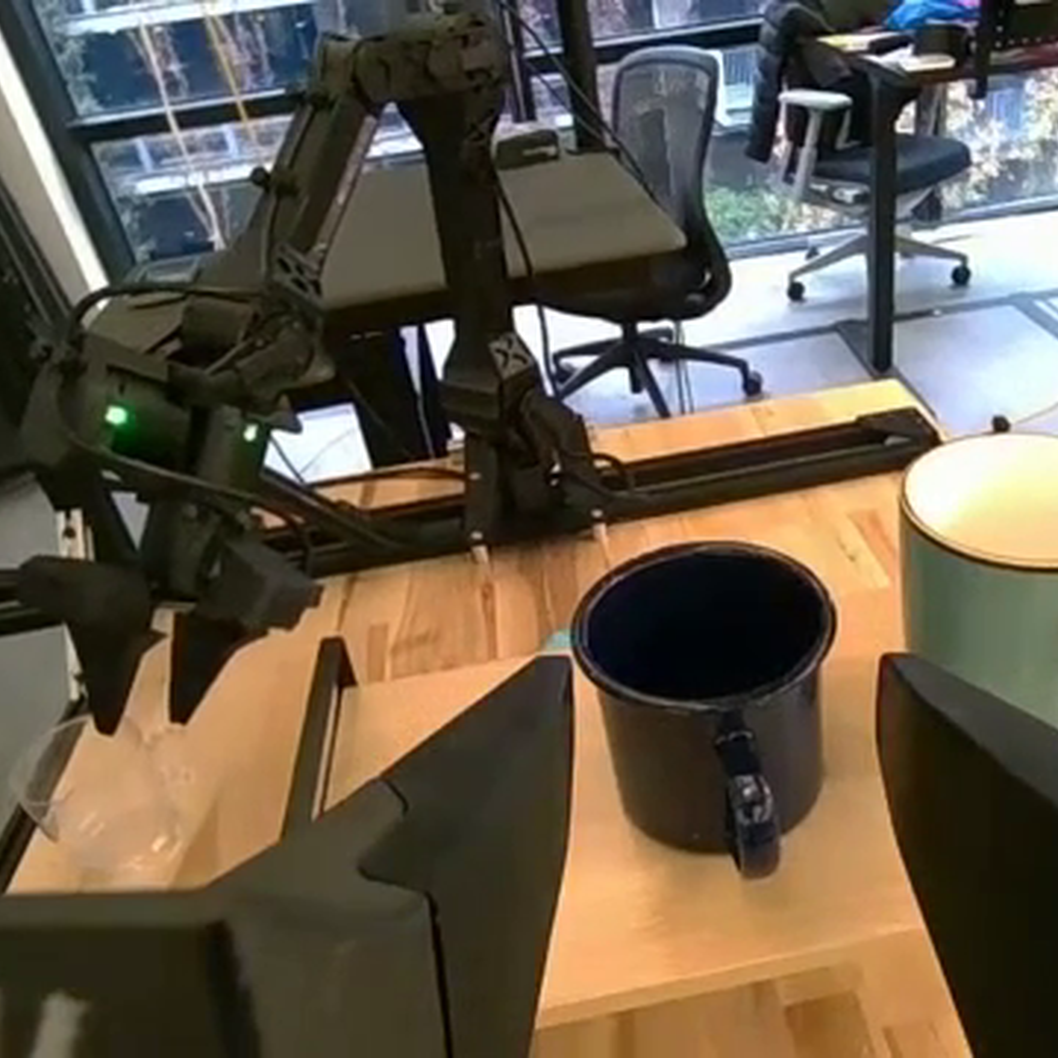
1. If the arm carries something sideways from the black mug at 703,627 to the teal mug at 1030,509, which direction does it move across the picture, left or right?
Right
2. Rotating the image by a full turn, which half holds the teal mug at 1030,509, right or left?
Right
